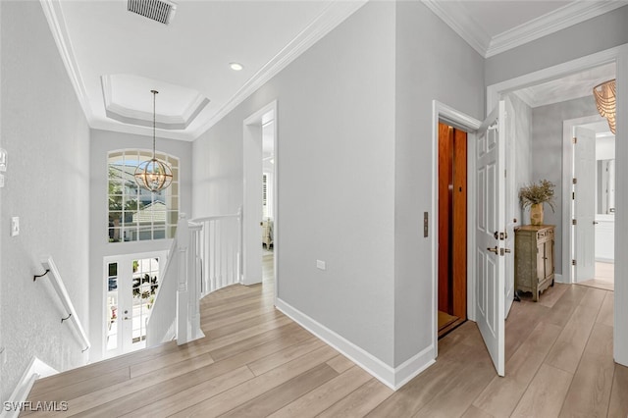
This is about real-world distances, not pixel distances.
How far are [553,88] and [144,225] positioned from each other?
7978 mm

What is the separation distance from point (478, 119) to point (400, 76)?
1297 mm

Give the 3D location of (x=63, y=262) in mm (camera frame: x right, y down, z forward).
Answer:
(-2723, 581, 2975)

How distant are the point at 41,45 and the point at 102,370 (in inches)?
101

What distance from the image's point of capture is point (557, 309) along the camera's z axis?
314 centimetres

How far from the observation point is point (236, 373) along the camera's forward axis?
2.00m

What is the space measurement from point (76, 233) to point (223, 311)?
8.50 feet

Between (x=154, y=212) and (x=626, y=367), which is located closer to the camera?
(x=626, y=367)

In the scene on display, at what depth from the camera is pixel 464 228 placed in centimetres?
287

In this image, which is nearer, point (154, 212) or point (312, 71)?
point (312, 71)

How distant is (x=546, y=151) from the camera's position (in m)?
4.30

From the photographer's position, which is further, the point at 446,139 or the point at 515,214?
the point at 515,214

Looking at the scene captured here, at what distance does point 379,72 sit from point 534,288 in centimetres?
331

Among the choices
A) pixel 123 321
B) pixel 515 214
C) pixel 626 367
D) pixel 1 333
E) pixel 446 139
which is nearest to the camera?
pixel 1 333

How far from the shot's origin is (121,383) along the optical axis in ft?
6.09

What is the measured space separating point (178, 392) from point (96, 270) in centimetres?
518

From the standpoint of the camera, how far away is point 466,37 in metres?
2.53

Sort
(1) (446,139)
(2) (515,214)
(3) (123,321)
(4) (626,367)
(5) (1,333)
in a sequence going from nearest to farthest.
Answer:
(5) (1,333) → (4) (626,367) → (1) (446,139) → (2) (515,214) → (3) (123,321)

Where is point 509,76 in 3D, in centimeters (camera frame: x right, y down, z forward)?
(193, -131, 270)

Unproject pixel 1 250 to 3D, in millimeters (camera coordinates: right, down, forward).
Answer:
(-1668, 223, 1462)

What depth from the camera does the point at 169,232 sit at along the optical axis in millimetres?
6613

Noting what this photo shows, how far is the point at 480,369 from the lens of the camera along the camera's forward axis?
2039 mm

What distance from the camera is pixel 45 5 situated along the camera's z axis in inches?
84.7
